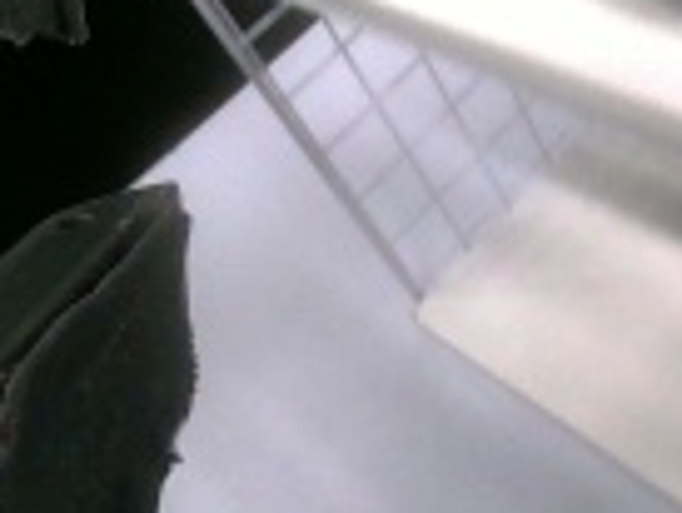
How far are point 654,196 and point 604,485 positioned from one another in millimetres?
114

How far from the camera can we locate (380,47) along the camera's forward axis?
0.571m

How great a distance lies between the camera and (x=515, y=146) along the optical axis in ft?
1.552

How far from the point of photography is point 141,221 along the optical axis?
0.091 metres

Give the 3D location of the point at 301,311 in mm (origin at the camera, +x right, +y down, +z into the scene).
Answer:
(-15, 23, 474)

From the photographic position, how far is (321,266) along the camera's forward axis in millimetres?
486

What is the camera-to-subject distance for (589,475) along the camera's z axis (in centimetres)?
35.7

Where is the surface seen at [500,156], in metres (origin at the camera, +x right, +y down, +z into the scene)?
(0.072, -0.044, 0.475)

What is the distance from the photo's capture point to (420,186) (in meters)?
0.488

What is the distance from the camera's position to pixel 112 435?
3.26 inches

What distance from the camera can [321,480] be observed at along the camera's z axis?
0.411 metres

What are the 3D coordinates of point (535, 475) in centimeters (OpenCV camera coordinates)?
(6.7, 7.4, 36.8)

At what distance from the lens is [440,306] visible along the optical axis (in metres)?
0.418

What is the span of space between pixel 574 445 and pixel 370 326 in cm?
11.2

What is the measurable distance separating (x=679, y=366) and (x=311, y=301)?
0.177 metres
